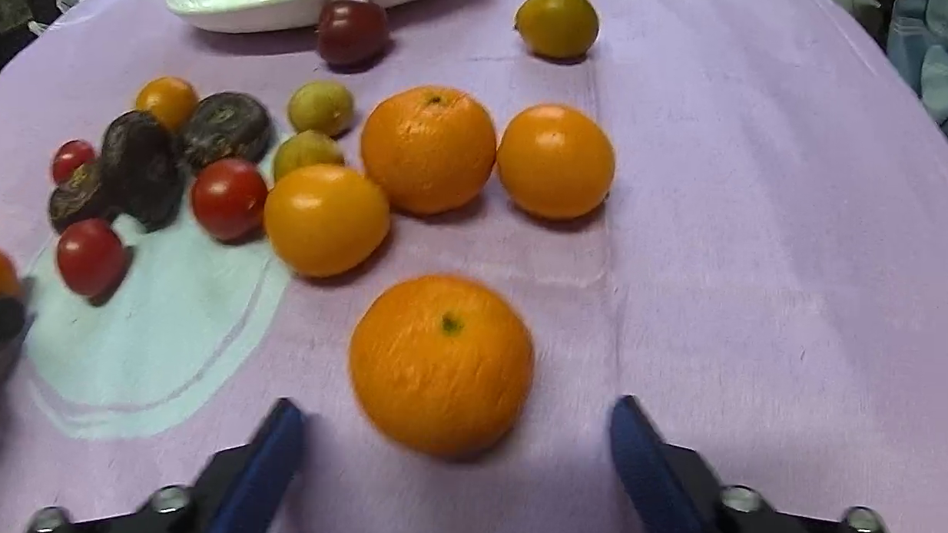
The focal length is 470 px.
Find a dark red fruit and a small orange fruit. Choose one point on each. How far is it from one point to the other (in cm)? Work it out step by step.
Dark red fruit: at (355, 34), depth ~ 20.5 cm
Small orange fruit: at (440, 353), depth ~ 9.8 cm
Gap across the image ~ 14.2 cm
Depth gap = 20.5 - 9.8 = 10.7 cm
Distance = sqrt(gap across the image**2 + depth gap**2) = sqrt(14.2**2 + 10.7**2) = 17.8 cm
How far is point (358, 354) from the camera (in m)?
0.107
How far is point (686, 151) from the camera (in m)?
0.172
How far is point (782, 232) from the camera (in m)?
0.145
